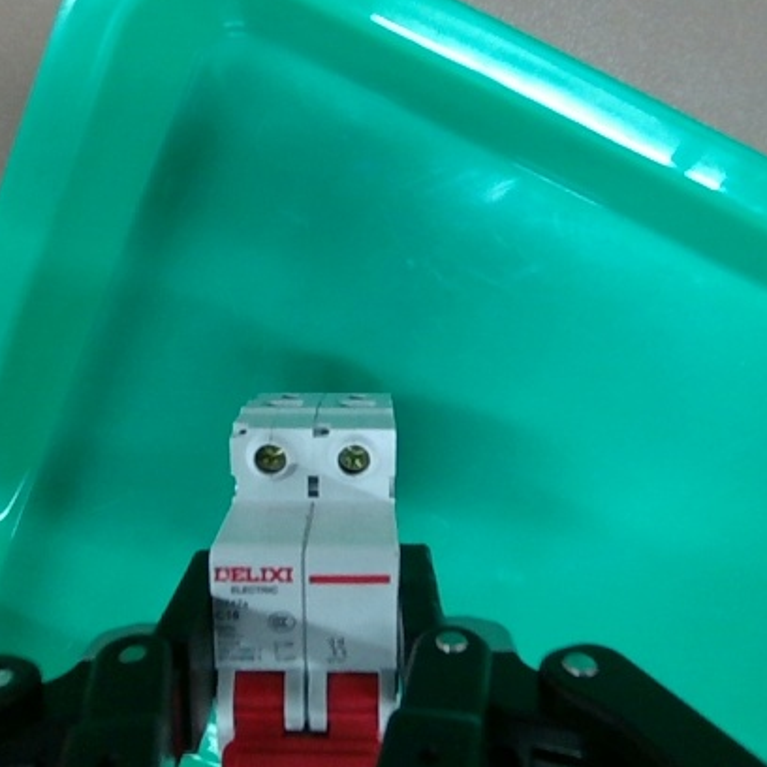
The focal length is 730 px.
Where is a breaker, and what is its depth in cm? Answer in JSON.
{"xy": [305, 551], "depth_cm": 14.3}
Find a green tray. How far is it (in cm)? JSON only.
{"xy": [664, 360], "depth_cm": 19.9}
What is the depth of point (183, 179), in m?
0.19
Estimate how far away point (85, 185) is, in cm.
17.9
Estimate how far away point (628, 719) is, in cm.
9.6
